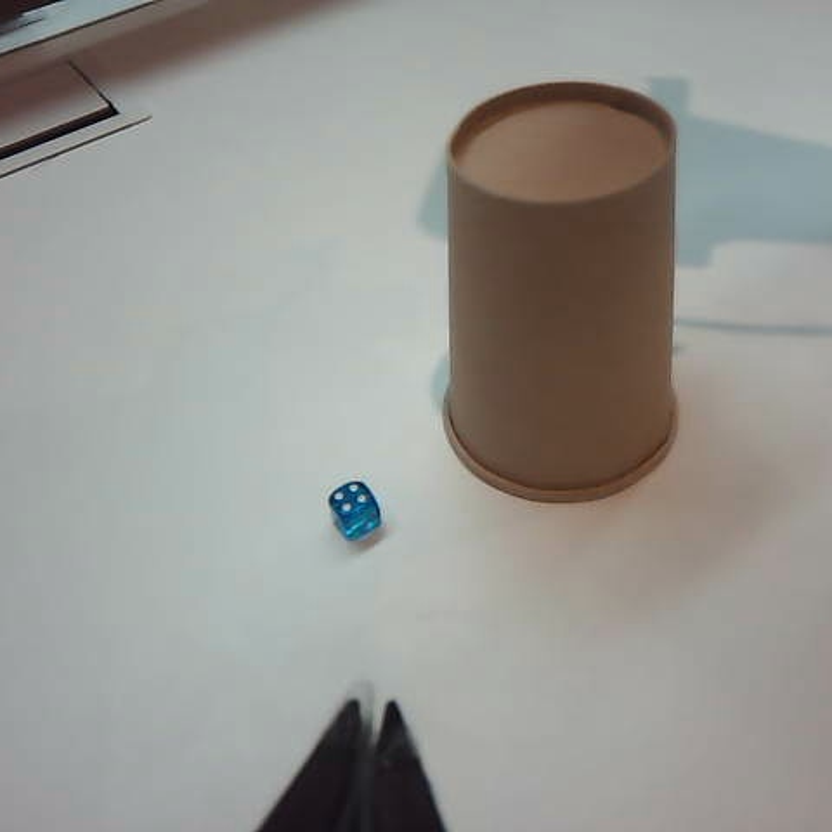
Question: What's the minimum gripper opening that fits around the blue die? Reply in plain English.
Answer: To fit around the blue die, the fingers should spread 12 millimetres.

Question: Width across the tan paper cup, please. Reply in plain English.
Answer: The true width of the tan paper cup is 57 millimetres.

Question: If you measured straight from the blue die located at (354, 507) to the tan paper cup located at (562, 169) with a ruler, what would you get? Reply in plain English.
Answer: The real-world distance between the blue die located at (354, 507) and the tan paper cup located at (562, 169) is approximately 105 millimetres.

